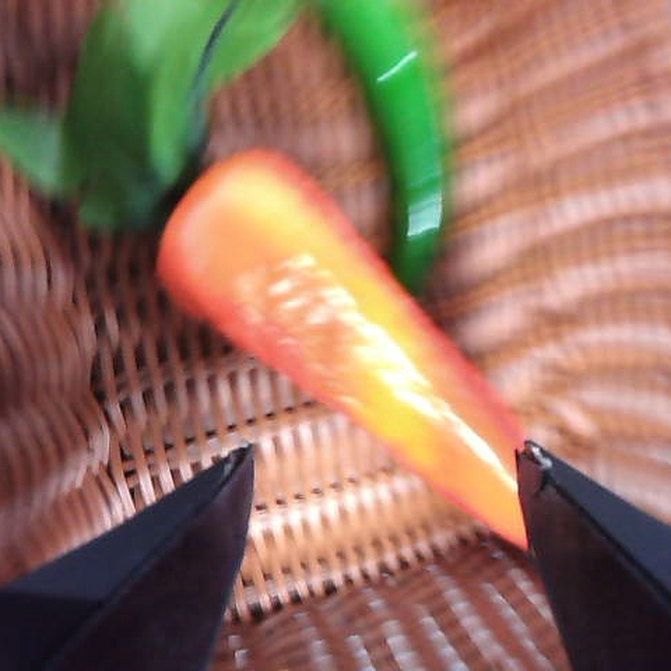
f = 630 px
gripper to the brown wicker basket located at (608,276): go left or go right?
Right.
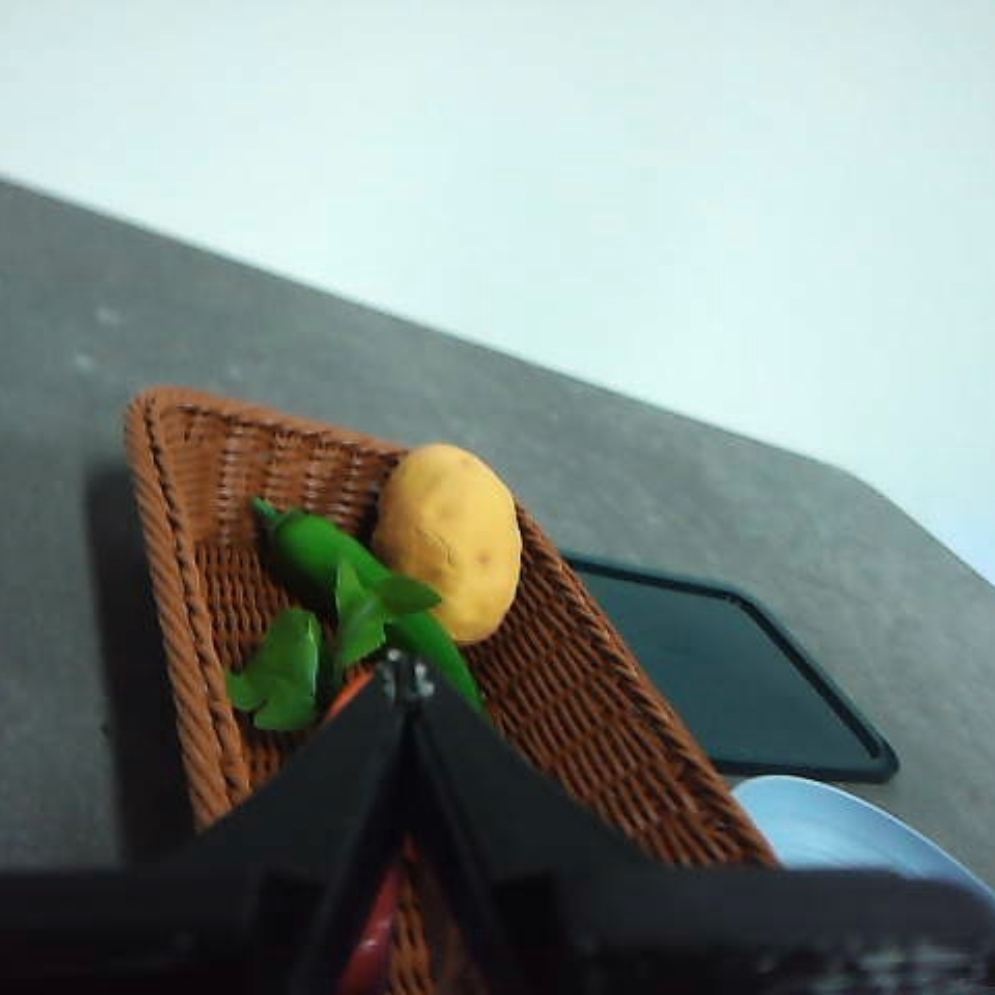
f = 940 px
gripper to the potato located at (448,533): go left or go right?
Right.
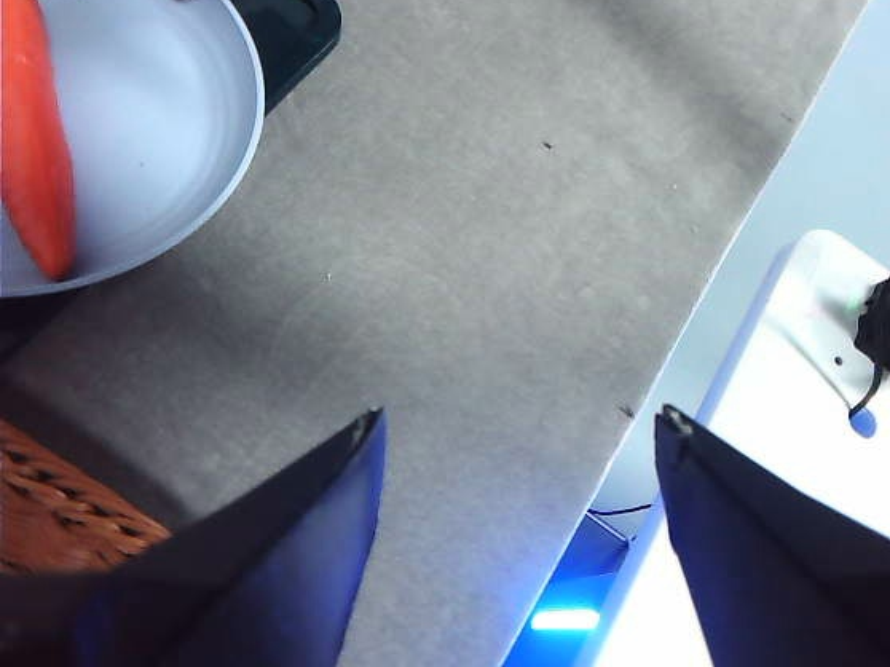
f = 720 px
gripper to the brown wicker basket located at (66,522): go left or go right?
Left.
